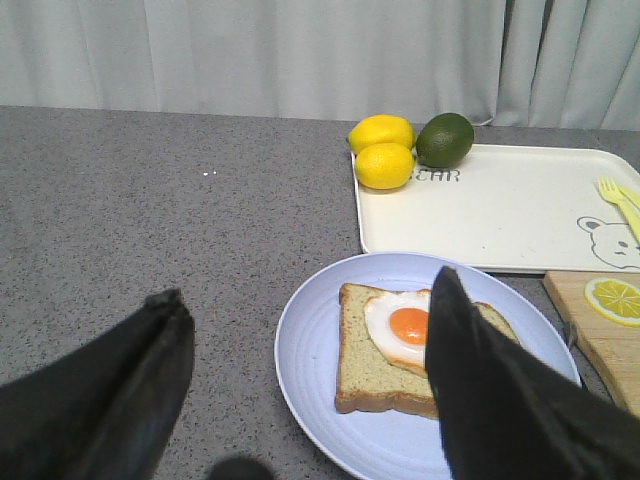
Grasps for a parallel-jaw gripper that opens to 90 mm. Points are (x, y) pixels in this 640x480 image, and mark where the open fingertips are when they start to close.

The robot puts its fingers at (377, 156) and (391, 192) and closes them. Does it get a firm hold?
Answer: No

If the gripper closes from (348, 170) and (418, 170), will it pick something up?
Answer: Yes

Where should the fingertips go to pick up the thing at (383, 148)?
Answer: [[348, 171], [420, 172]]

